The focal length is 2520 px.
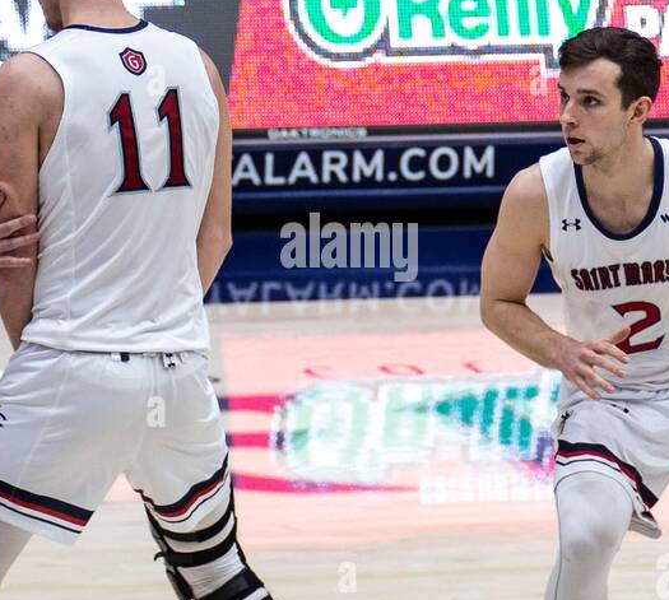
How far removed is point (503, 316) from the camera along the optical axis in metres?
5.24

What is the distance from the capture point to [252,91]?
33.5 ft

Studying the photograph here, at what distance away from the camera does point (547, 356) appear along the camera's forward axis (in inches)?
203

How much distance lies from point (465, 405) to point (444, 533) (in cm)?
125

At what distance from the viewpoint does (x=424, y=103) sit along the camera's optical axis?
10328 millimetres

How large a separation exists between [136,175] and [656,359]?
1.36m

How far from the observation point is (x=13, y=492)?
4.44 meters

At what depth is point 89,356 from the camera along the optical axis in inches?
175

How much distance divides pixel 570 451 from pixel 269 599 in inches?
32.5

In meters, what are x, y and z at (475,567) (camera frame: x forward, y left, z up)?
(6.54, -0.37, -0.69)

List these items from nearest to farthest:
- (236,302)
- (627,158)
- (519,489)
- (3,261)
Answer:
(3,261), (627,158), (519,489), (236,302)

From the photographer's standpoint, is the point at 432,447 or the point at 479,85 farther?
the point at 479,85

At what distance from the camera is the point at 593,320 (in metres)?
5.29

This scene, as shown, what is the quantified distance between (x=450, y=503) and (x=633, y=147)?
2.12 m

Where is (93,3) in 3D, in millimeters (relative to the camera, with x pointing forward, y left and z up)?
(4461, 425, 525)

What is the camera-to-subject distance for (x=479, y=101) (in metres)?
10.4

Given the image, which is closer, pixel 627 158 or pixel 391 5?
pixel 627 158

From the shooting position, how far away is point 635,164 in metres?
5.19

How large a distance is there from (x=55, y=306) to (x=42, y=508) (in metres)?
0.36

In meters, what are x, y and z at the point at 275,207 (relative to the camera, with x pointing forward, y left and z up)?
(10.32, 0.24, 0.38)

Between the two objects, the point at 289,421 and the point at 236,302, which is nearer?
the point at 289,421

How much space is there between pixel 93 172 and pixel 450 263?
5.63m

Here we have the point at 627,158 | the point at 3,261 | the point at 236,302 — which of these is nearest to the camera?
the point at 3,261
